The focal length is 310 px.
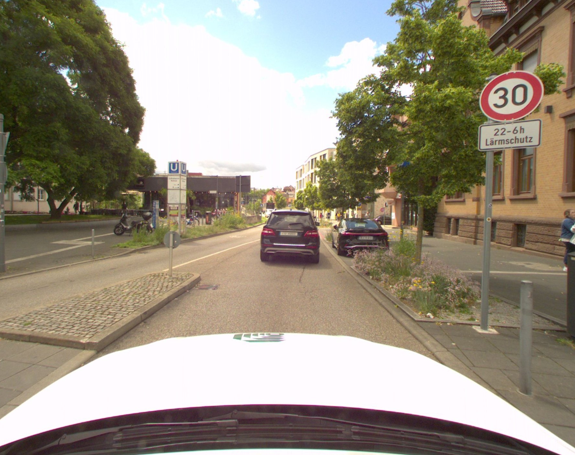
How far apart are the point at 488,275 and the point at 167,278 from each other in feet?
25.1

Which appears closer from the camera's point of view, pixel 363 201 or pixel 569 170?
pixel 569 170

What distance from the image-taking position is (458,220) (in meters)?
19.0

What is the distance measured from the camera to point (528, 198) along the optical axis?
1304 cm

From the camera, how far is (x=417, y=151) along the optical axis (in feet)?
18.2

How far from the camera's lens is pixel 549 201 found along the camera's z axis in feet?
39.4

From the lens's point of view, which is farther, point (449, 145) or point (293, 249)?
point (293, 249)

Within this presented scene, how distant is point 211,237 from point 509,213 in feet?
47.6

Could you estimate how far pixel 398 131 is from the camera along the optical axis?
775 cm

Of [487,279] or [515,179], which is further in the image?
[515,179]

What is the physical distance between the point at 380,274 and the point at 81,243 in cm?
1198

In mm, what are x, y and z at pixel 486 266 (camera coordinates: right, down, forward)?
(5593, 1079, 9659)

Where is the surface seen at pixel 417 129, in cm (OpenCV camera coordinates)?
(203, -156, 521)

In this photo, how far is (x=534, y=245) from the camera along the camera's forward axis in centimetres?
1265

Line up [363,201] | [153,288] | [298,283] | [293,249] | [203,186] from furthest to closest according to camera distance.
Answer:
[203,186], [363,201], [293,249], [298,283], [153,288]

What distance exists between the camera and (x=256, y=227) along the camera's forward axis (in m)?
31.0

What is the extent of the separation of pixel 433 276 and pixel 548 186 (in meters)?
9.43

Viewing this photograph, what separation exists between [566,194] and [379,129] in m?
8.43

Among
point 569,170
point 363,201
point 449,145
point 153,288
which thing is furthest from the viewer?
point 363,201

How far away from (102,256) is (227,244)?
5.82 metres

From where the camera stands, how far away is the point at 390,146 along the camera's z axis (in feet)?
25.8

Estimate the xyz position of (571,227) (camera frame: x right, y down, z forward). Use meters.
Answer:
(7.06, -0.03, 8.71)

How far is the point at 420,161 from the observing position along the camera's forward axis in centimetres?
629
